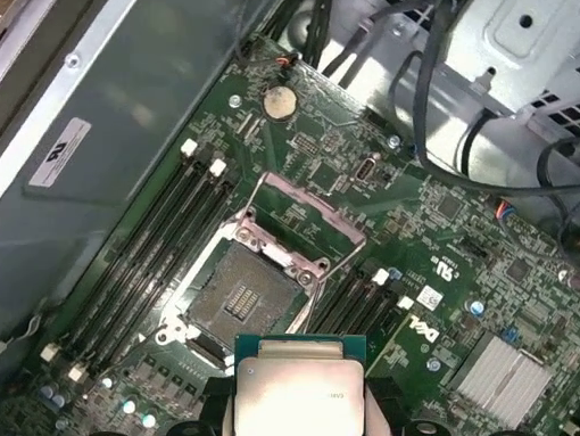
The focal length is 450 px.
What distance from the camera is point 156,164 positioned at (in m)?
0.276

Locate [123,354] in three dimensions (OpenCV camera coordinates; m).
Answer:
(-0.105, 0.086, 0.278)

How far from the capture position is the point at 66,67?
0.425ft

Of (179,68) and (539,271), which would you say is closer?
(179,68)

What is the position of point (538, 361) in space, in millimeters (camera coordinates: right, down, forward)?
(153, 88, 279)

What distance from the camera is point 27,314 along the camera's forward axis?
0.821 ft

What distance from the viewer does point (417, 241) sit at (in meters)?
0.284

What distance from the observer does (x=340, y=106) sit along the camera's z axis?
11.11 inches

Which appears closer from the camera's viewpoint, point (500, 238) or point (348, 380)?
point (348, 380)

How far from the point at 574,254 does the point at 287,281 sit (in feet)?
0.586

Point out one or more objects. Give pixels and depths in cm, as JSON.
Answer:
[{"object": "cpu", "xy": [295, 418], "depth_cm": 14.6}, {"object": "silver heatsink", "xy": [497, 376], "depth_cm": 27.3}, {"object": "square black-framed socket", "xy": [243, 290], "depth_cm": 27.8}, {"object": "coin battery", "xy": [279, 101], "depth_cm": 27.5}]

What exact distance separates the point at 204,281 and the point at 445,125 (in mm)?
185

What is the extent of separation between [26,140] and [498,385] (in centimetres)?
28.0

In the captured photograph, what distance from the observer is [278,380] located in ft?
0.477

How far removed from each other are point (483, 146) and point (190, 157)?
189 mm

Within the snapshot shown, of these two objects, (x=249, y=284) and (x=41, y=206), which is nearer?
(x=41, y=206)

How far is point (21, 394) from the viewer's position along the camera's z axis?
0.276 meters

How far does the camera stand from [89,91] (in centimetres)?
15.6
